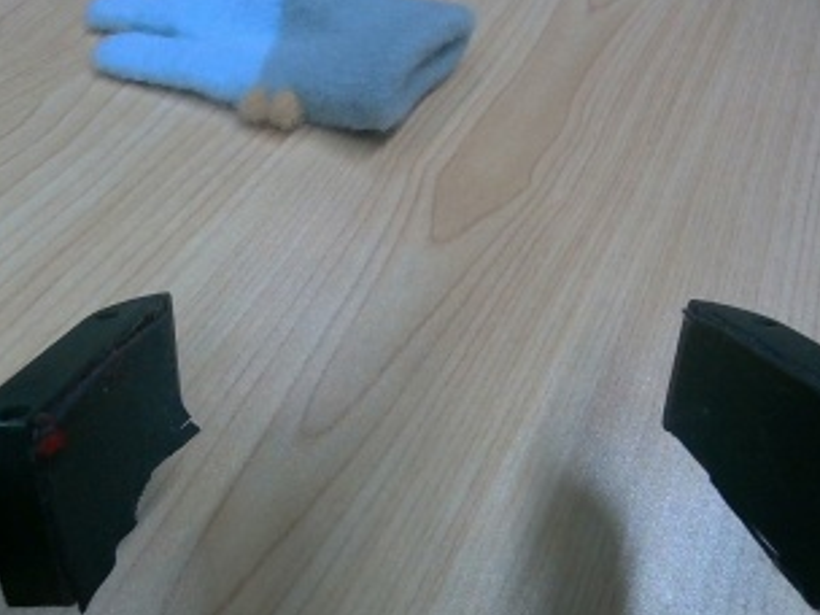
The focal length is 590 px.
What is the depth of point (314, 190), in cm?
15.7
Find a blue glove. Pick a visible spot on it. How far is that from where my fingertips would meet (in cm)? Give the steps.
Where the fingertips would meet: at (419, 346), depth ≈ 11.4 cm
Blue glove: at (327, 55), depth ≈ 16.6 cm
Forward = object depth - fingertip depth = 16.6 - 11.4 = 5.2 cm
Right of the fingertips ≈ -2.2 cm
Down from the fingertips ≈ -7.9 cm
Distance = √(forward² + right² + down²) = √(5.2² + (-2.2)² + (-7.9)²) = 9.7 cm
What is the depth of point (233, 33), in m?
0.184
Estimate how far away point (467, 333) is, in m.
0.131
